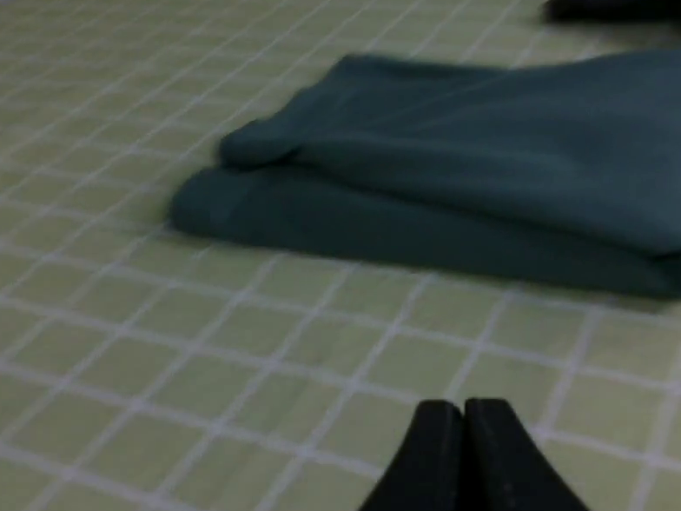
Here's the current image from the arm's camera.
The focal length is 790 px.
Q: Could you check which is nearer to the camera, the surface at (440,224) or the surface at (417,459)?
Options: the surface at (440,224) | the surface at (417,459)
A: the surface at (417,459)
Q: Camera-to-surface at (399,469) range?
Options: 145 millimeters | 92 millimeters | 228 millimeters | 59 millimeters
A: 92 millimeters
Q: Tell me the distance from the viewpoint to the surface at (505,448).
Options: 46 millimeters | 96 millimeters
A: 96 millimeters
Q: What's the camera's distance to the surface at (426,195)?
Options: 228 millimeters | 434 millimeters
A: 434 millimeters
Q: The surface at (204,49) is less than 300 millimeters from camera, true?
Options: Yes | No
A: No
